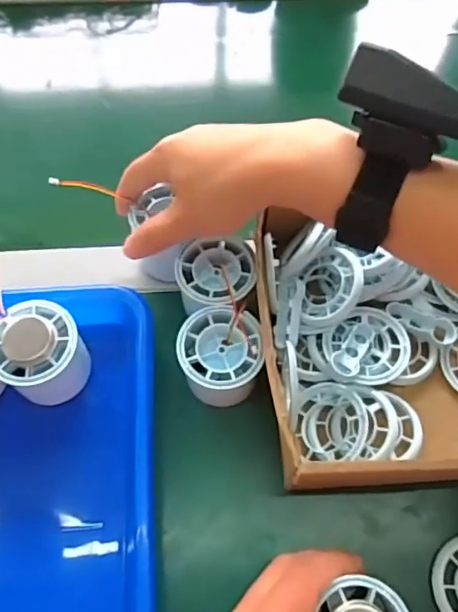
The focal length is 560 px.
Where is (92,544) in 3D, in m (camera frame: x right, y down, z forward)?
(-0.103, 0.180, 0.432)

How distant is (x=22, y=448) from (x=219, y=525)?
16.0cm

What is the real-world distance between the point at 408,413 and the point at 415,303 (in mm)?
82

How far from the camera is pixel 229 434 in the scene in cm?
38.3

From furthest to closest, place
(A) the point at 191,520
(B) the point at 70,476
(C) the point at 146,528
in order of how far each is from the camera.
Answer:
(B) the point at 70,476 → (A) the point at 191,520 → (C) the point at 146,528

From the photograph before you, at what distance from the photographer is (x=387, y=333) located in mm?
386

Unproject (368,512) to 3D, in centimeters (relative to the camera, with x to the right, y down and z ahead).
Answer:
(8.9, 13.1, 35.9)

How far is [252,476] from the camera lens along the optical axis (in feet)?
1.204

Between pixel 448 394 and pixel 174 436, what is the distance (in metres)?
0.193

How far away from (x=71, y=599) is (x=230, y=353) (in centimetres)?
22.4

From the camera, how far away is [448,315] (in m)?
0.394

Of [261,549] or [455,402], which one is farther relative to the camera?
[455,402]

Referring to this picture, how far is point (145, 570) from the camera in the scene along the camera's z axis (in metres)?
0.320

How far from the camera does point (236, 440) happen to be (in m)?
0.381

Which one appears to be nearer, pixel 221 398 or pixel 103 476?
pixel 221 398

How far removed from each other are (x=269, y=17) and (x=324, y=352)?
1.537ft

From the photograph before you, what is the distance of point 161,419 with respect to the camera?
0.403 metres

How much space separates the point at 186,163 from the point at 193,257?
0.081 metres

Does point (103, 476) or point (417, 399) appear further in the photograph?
point (103, 476)

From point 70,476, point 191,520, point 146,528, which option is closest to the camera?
point 146,528

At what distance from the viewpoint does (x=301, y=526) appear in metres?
0.350

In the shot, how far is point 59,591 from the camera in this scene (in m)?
0.415

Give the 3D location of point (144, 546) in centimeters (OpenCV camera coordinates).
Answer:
(-4.8, 13.7, 32.5)
